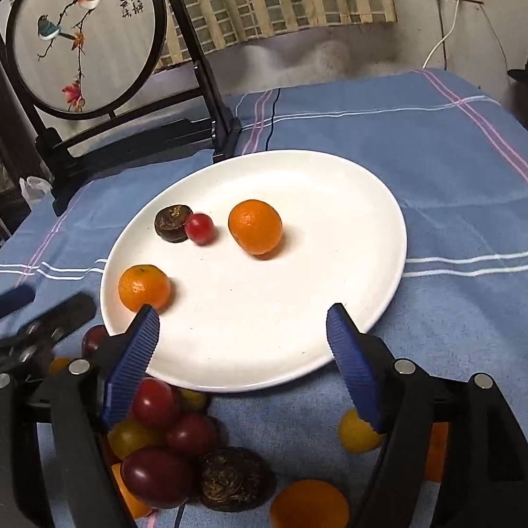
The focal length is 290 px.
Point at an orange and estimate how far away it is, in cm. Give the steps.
Pixel: (254, 220)
Edges: (240, 202), (271, 249)
Size in pixels = √((271 - 240)² + (249 - 202)²) = 56 px
Actual size ≈ 4.5 cm
Distance = focal length × actual size / size in pixels = 290 × 4.5 / 56 = 23.3 cm
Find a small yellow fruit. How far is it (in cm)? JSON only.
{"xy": [357, 436], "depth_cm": 11.4}
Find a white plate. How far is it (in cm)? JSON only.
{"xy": [243, 322], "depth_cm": 20.5}
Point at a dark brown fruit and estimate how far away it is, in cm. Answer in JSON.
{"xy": [171, 218], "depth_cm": 28.6}
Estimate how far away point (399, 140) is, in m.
0.32
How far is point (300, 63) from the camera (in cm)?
92.1
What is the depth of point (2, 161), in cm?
114.9
